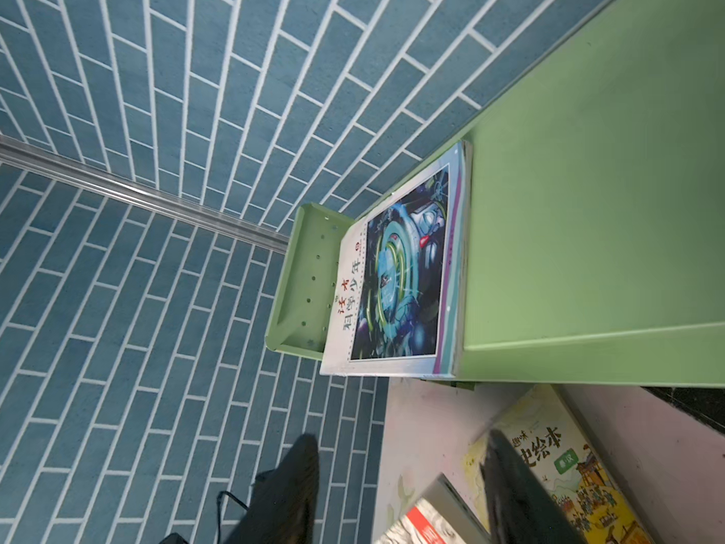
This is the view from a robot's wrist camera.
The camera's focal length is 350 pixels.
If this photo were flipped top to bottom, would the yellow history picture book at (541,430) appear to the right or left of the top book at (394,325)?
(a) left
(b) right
(b) right

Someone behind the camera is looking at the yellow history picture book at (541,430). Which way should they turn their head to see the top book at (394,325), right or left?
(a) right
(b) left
(b) left

